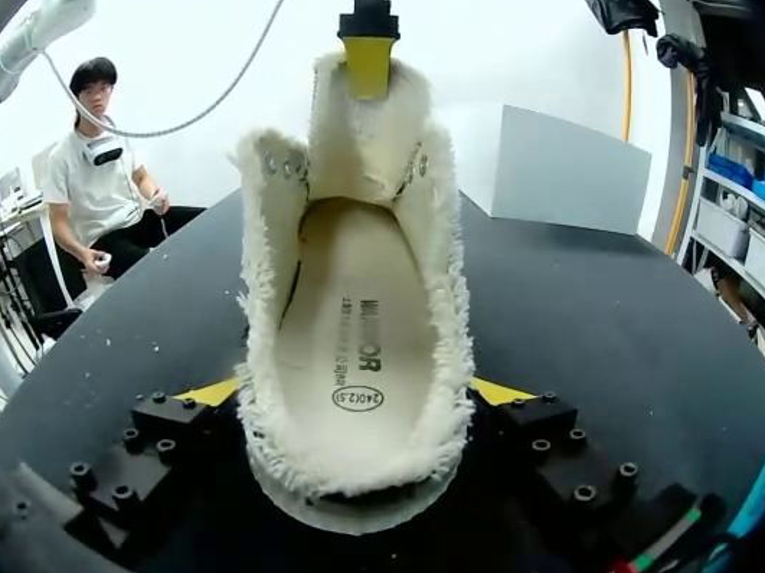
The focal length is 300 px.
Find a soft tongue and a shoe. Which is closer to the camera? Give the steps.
Soft tongue: pixel (362, 140), depth ≈ 14.5 cm
Shoe: pixel (356, 408), depth ≈ 9.3 cm
Compare the depths: 9.3 < 14.5
Closer to the camera: shoe
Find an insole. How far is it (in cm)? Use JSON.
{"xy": [356, 339], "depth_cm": 12.0}
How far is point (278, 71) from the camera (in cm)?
121.1
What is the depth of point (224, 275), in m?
0.214
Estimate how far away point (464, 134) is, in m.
0.415
